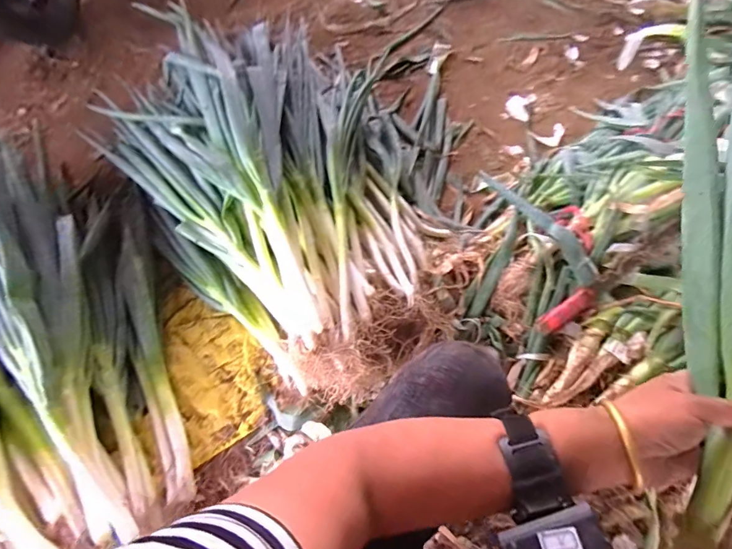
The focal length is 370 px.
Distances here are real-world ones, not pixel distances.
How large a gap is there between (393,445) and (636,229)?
75.2cm

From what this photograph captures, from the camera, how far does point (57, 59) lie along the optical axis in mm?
1363

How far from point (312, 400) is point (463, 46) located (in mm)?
1267

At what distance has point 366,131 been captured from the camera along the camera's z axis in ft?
3.319

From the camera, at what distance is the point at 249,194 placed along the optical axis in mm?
785

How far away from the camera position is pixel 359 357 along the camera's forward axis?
0.689 metres

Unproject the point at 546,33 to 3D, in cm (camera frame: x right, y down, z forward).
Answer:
(63.4, -84.5, 130.8)

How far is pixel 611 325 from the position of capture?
2.446 feet

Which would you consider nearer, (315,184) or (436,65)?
(315,184)

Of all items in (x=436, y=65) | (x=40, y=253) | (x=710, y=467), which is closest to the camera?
(x=710, y=467)

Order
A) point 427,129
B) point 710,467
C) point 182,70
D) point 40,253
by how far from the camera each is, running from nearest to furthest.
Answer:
point 710,467 → point 40,253 → point 182,70 → point 427,129

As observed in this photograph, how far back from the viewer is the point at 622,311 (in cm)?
74.2

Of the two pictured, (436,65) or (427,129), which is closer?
(427,129)

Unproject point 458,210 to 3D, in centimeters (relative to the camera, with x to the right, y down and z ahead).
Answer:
(25.4, -17.5, 100.9)

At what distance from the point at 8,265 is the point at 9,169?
0.945ft

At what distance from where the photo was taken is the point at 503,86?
3.997 ft

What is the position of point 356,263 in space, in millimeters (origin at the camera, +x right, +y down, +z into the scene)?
(-21, -23, 819)

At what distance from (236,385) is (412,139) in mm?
827

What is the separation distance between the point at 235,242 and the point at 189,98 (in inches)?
16.01

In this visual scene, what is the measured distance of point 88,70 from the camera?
136.3 cm

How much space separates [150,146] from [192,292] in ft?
1.242

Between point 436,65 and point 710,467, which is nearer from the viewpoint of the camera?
point 710,467

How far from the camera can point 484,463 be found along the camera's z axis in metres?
0.259
